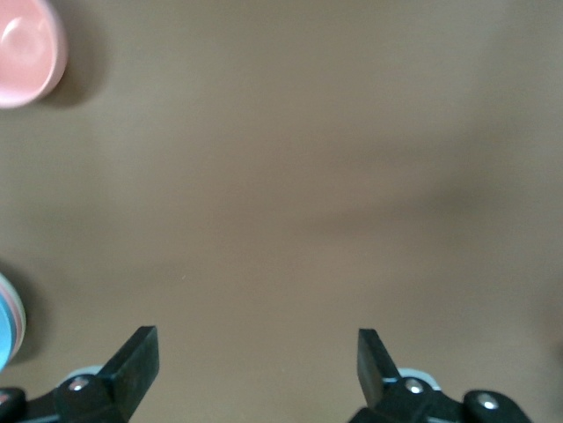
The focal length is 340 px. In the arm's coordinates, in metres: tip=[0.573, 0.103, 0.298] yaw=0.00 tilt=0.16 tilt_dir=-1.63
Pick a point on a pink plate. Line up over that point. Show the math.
Pink plate: at (33, 50)
Going straight down, the gripper lands at: (275, 195)
Offset right in the picture: about -0.279 m
Offset up in the picture: about 0.179 m
Picture right, in the arm's axes = (cos(yaw), sin(yaw)) = (cos(0.00), sin(0.00)) = (1.000, 0.000)
Picture up, in the arm's axes = (-sin(yaw), cos(yaw)) = (0.000, 1.000)
Move = offset right * picture right + offset up * picture up = -0.279 * (1.000, 0.000) + 0.179 * (0.000, 1.000) = (-0.279, 0.179) m
Goal = tip + move = (0.573, 0.103) + (-0.279, 0.179) = (0.294, 0.282) m
Distance to move = sqrt((-0.279)^2 + 0.179^2) = 0.331 m
Already lined up (within 0.02 m)? 0.331 >= 0.02, so no
